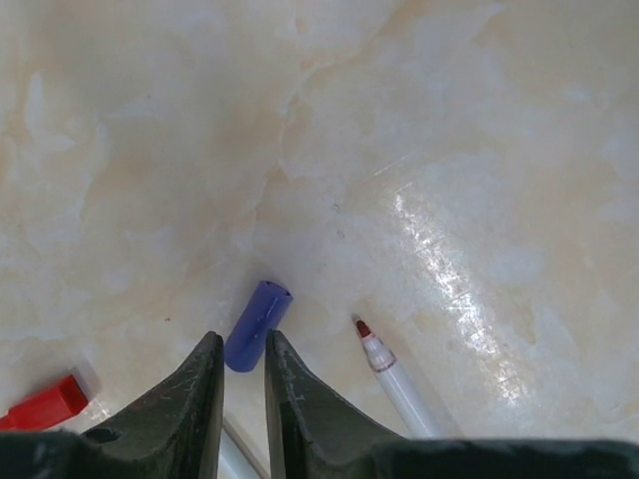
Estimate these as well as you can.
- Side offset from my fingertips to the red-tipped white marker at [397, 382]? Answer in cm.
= right by 5.0
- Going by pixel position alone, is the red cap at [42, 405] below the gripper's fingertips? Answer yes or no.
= Yes.
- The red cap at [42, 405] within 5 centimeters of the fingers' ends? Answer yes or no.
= No.
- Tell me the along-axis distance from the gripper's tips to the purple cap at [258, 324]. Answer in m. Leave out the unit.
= 0.011
